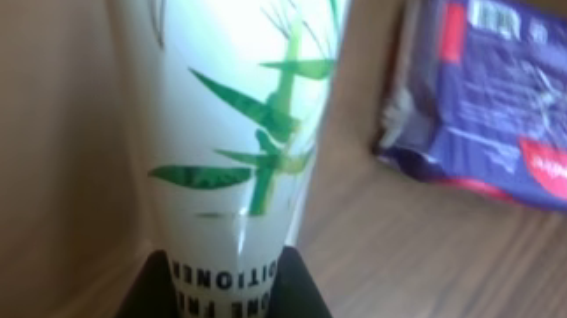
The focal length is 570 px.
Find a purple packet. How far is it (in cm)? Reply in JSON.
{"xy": [497, 109], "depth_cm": 33.7}
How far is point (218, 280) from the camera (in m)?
0.075
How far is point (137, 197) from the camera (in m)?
0.367
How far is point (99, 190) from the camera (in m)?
0.365
